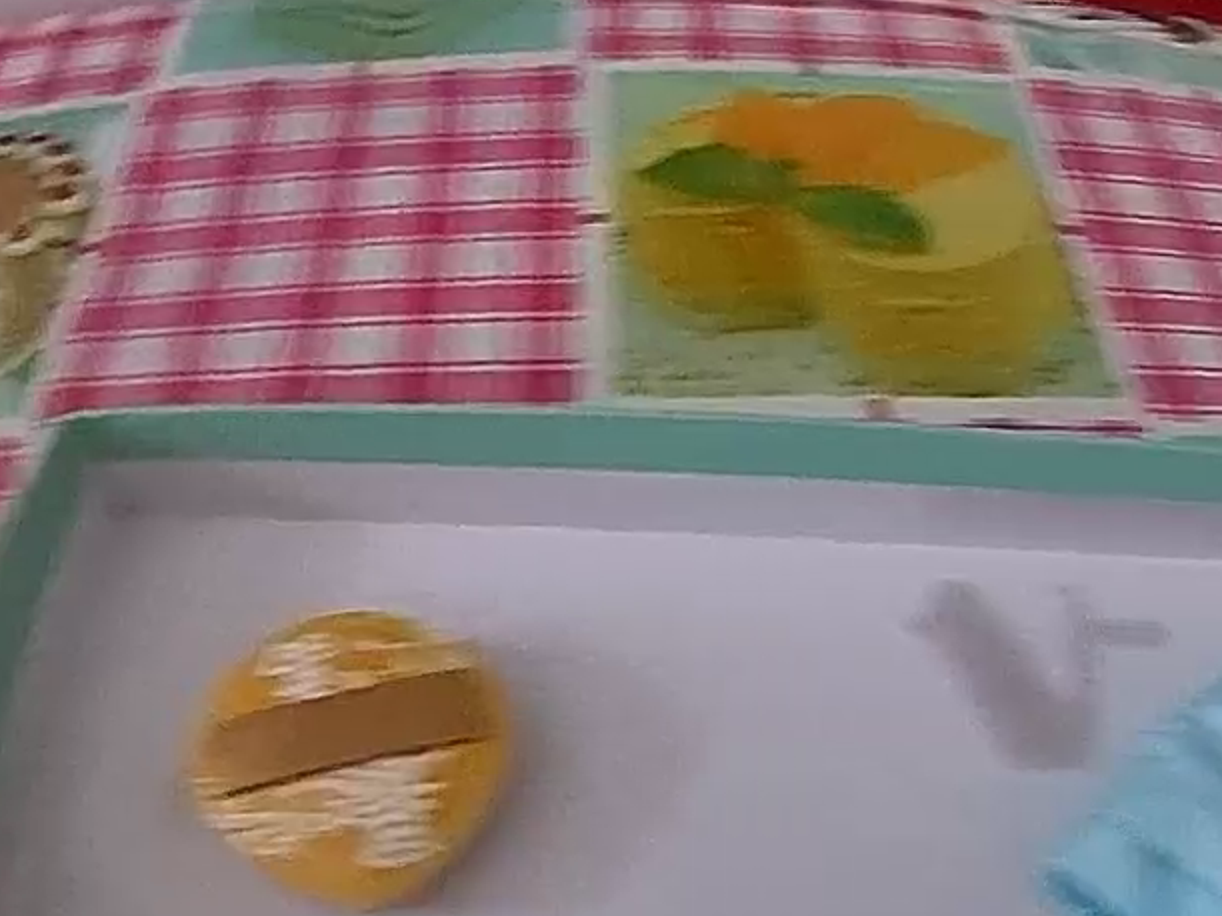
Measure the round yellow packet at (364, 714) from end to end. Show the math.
Actual size ≈ 4.8 cm
Opposite edges: (293, 886), (405, 619)
Apparent size = √((405 − 293)² + (886 − 619)²) = 290 px
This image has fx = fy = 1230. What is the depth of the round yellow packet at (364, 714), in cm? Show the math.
Depth = focal length × actual size / apparent size = 1230 × 4.8 / 290 = 20.4 cm
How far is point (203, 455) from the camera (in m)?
0.23
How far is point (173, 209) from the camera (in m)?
0.29
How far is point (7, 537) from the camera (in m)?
0.21
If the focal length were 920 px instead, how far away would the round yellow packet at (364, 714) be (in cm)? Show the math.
Depth = focal length × actual size / apparent size = 920 × 4.8 / 290 = 15.2 cm
